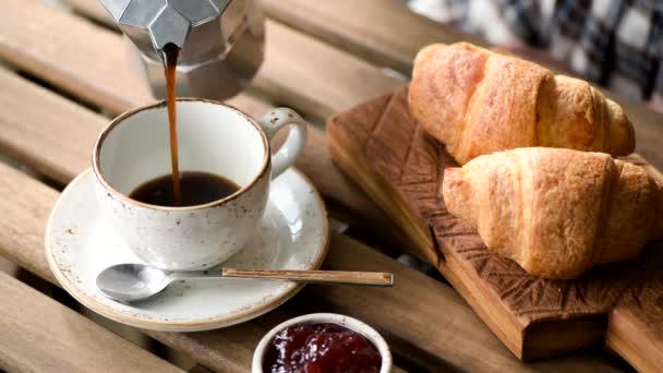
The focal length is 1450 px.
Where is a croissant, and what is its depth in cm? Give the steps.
Position in the image: (508, 106)
Endpoints: (410, 84), (633, 130)
Size in pixels = √((633 - 410)² + (130 - 84)²) = 228 px
Physical size ≈ 12.2 cm
Distance = focal length · physical size / size in pixels = 1450 · 12.2 / 228 = 77.6 cm
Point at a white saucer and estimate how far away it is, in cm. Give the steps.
Position in the image: (191, 298)
Endpoints: (49, 265), (326, 252)
Size in pixels = √((326 - 49)² + (265 - 252)²) = 277 px
Physical size ≈ 14.8 cm
Distance = focal length · physical size / size in pixels = 1450 · 14.8 / 277 = 77.5 cm
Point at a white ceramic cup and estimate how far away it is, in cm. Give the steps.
Position in the image: (196, 153)
Endpoints: (103, 209), (305, 135)
Size in pixels = √((305 - 103)² + (209 - 135)²) = 215 px
Physical size ≈ 11.5 cm
Distance = focal length · physical size / size in pixels = 1450 · 11.5 / 215 = 77.6 cm
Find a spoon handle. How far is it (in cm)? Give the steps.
Position in the image: (315, 275)
Endpoints: (221, 273), (392, 279)
Size in pixels = √((392 - 221)² + (279 - 273)²) = 171 px
Physical size ≈ 8.8 cm
Distance = focal length · physical size / size in pixels = 1450 · 8.8 / 171 = 74.6 cm
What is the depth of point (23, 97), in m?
0.888
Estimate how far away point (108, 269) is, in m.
0.751
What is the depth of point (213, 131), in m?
0.799
